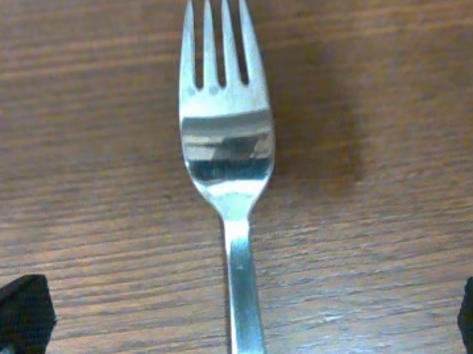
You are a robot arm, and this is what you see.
Going 2.5cm along the direction the fingers point: short of the fork still? Answer: Yes
In the left-right direction, how far is the fork from the fingers, in centimetres? Answer: 0.7cm to the left
